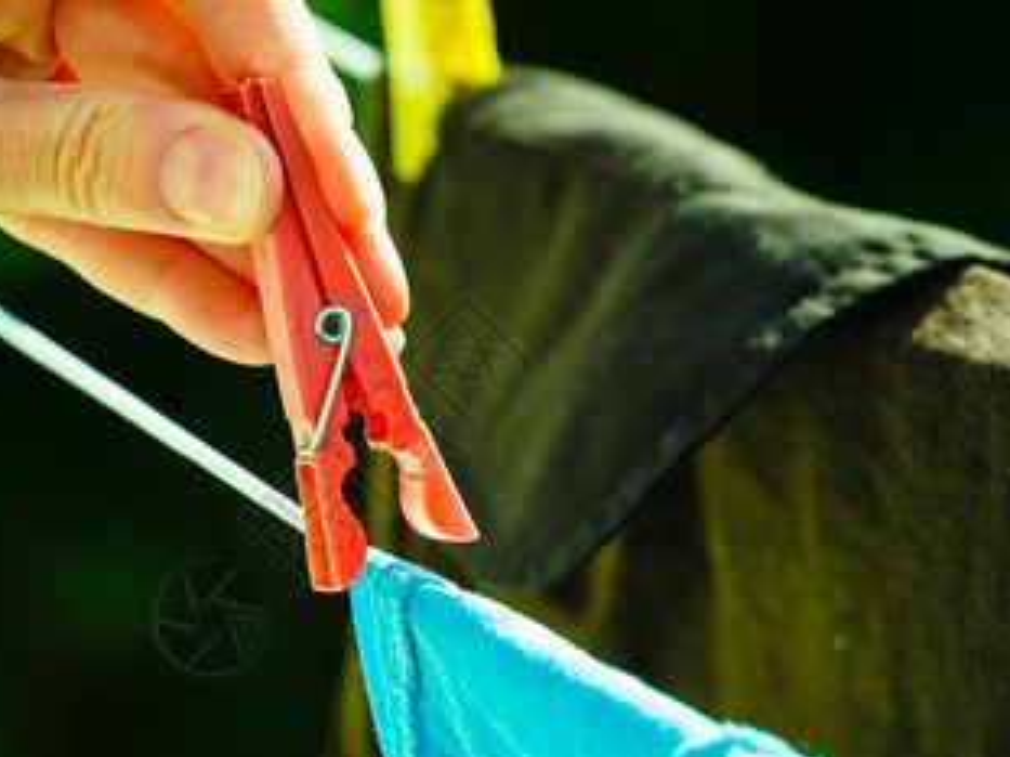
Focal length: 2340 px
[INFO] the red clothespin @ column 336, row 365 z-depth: 0.335 meters.
